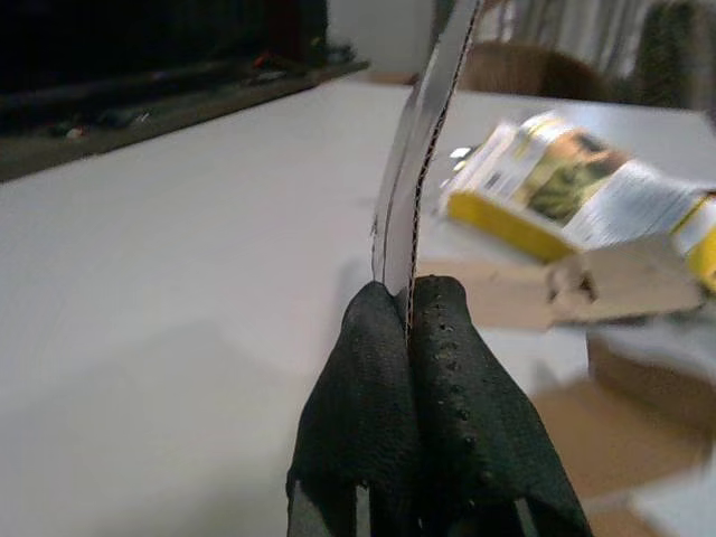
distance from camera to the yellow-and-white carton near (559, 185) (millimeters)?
Roughly 329 millimeters.
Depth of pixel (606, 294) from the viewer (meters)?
Roughly 0.276 meters.
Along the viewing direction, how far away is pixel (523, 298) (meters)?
Roughly 0.286 meters.
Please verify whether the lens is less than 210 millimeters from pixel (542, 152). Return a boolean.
False
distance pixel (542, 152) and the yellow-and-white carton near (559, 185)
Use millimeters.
Roughly 34 millimeters.
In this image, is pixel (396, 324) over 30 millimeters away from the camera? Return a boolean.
True
